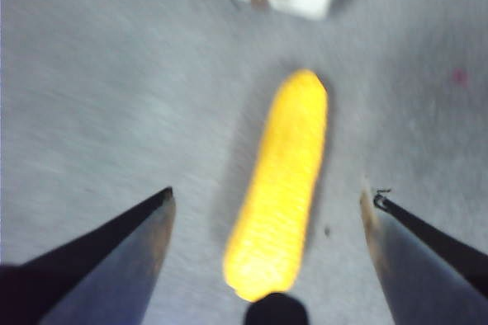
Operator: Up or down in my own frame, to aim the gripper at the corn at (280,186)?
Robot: Move down.
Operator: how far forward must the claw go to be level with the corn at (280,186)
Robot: The corn at (280,186): 6.5 centimeters.
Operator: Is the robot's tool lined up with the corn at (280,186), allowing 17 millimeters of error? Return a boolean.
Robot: False
